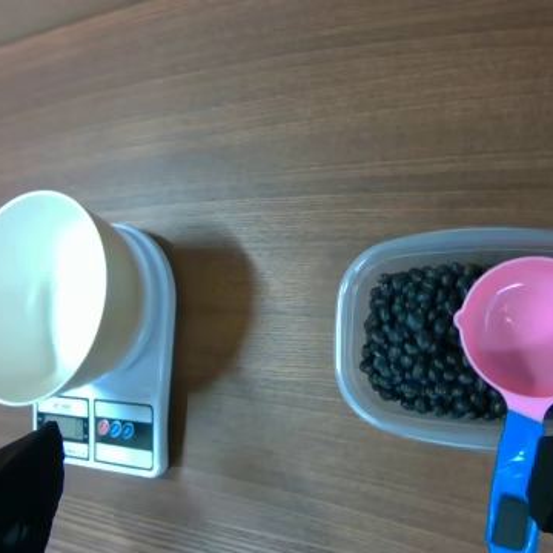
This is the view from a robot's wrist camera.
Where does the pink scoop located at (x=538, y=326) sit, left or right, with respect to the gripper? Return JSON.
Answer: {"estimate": "right"}
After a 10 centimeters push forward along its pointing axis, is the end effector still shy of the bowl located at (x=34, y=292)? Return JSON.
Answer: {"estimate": true}
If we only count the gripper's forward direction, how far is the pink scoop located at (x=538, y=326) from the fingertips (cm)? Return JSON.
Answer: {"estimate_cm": 17.0}
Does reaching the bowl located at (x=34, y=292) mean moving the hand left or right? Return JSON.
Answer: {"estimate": "left"}
